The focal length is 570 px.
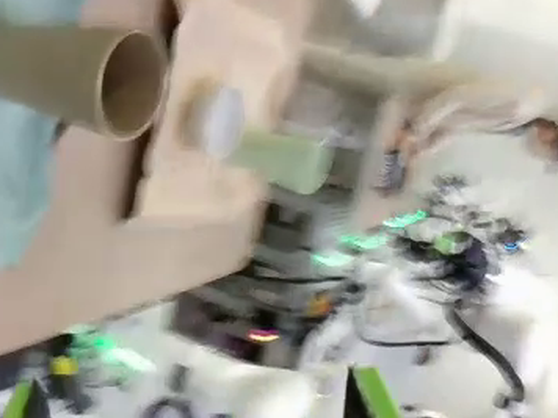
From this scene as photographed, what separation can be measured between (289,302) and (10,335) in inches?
79.49

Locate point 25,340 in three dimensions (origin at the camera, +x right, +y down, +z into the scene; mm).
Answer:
(-299, 158, 618)

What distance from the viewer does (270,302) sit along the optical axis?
2703 mm

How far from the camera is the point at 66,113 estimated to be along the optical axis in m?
0.409

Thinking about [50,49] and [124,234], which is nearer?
[50,49]

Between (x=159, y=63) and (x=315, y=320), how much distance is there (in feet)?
7.609

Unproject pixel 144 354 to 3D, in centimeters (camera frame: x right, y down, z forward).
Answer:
(-25.6, 28.1, 105.0)

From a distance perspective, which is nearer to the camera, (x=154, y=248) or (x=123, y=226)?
(x=123, y=226)

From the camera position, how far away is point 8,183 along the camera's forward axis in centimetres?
52.1

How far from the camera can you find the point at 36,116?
0.531 meters

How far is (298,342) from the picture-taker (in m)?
2.641

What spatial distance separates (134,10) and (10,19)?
0.197 m

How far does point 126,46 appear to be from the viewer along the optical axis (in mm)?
432

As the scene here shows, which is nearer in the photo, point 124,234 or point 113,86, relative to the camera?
point 113,86

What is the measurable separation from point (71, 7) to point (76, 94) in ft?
0.624

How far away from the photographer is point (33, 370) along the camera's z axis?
85.2 centimetres

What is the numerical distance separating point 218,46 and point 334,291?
2104mm

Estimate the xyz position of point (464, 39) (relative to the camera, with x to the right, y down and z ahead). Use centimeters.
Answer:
(150.5, -135.2, 428.5)

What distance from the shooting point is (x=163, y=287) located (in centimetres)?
90.9

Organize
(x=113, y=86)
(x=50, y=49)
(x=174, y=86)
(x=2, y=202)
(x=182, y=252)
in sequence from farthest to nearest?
(x=182, y=252) > (x=174, y=86) > (x=2, y=202) > (x=113, y=86) > (x=50, y=49)

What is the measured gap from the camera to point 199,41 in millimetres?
759

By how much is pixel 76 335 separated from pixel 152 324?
0.225 m

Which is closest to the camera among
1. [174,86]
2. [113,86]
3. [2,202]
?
[113,86]
